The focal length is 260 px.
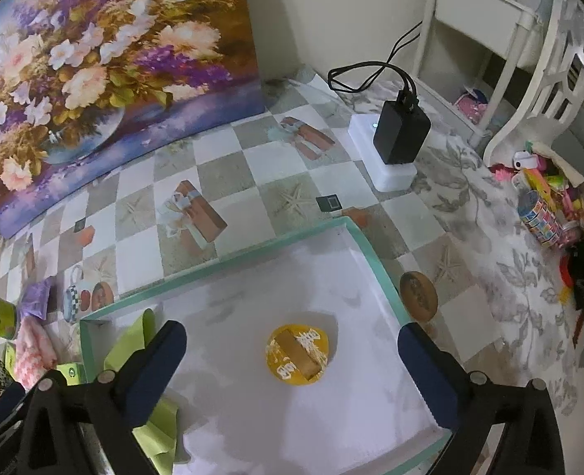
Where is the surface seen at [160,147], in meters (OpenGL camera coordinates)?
(-0.199, 0.138, -0.333)

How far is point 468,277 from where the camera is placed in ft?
0.750

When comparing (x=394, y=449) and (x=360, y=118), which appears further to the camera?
(x=360, y=118)

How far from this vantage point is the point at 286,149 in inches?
12.29

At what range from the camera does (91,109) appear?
0.789ft

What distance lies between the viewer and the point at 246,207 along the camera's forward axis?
0.891 feet

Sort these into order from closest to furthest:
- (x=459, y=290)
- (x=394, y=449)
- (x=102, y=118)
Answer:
(x=394, y=449) < (x=459, y=290) < (x=102, y=118)

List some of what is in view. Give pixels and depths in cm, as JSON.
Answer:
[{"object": "small yellow packet", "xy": [298, 354], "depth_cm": 18.5}]

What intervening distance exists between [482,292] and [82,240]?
504 mm

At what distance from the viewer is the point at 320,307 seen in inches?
8.67

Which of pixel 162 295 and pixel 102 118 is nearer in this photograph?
pixel 162 295

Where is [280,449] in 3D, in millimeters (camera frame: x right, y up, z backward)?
(-10, -179, -161)

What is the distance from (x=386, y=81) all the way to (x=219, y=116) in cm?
34.0

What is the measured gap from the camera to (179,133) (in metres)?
0.331

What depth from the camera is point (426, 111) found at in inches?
14.77

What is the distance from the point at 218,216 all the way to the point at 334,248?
128mm

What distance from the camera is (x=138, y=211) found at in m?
0.275

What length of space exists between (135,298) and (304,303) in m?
0.159
